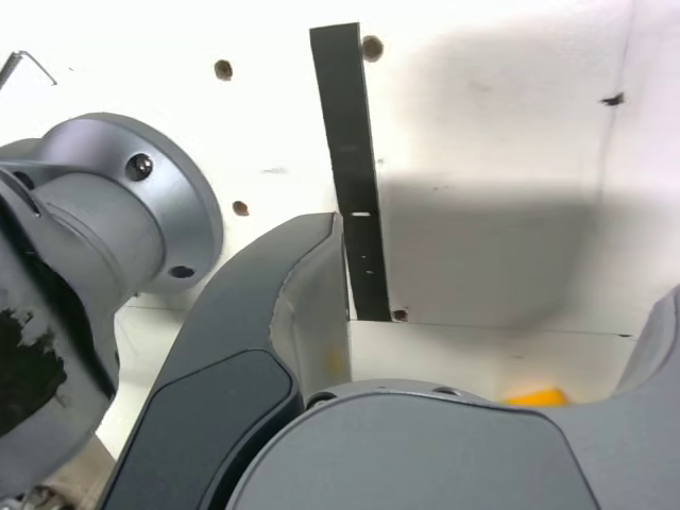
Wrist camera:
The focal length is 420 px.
strip position in the image	column 354, row 175
estimated 3D distance, the surface at column 87, row 378 to the surface at column 504, row 150	193 millimeters.
